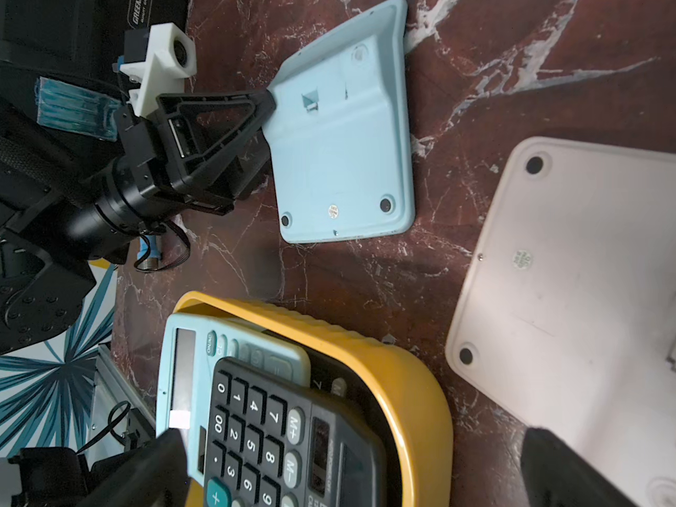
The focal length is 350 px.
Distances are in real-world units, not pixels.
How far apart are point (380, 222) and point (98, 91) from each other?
37.2 cm

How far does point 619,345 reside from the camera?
126mm

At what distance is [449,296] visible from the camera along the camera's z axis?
203 millimetres

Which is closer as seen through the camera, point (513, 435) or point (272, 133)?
point (513, 435)

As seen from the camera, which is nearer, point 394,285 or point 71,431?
point 394,285

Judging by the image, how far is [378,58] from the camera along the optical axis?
208 mm

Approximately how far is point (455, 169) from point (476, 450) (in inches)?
5.73

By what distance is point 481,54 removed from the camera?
19.2cm

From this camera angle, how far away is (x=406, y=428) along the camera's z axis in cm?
14.9

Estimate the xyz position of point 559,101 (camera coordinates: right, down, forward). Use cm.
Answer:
(10.8, -6.9, 16.5)

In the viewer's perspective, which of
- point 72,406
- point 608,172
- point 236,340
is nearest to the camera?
point 608,172

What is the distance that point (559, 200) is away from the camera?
0.490ft

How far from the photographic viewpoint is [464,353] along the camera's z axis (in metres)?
0.179

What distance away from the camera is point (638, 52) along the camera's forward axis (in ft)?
0.473

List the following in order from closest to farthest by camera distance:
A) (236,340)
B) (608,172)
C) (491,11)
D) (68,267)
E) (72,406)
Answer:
(608,172) < (491,11) < (236,340) < (68,267) < (72,406)

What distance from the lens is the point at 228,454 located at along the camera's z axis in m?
0.227

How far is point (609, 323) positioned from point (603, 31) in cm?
12.2

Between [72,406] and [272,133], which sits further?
[72,406]

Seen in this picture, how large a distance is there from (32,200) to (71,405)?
0.580 meters

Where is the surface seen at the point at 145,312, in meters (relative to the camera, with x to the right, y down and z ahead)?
(-0.280, 0.079, 0.530)

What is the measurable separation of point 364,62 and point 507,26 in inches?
3.15

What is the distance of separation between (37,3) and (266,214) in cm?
30.6

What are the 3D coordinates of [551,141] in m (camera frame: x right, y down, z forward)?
(0.097, -0.048, 0.155)
